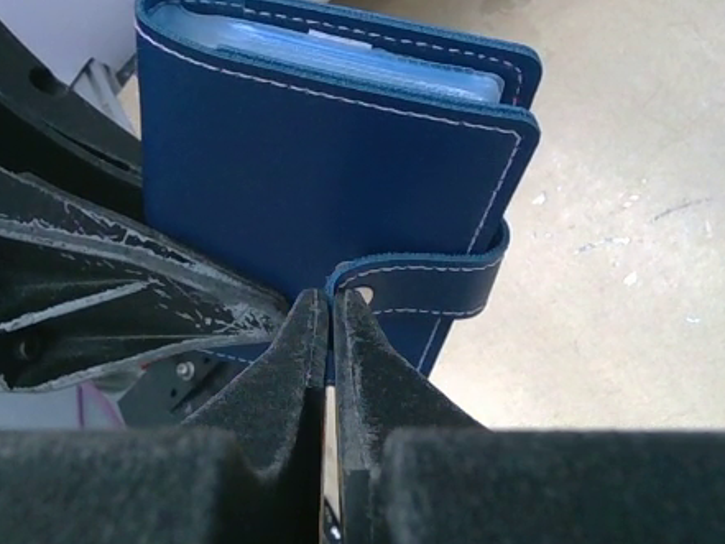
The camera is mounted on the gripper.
**Hey, how wide's the card holder?
(A) 73mm
(B) 111mm**
(A) 73mm

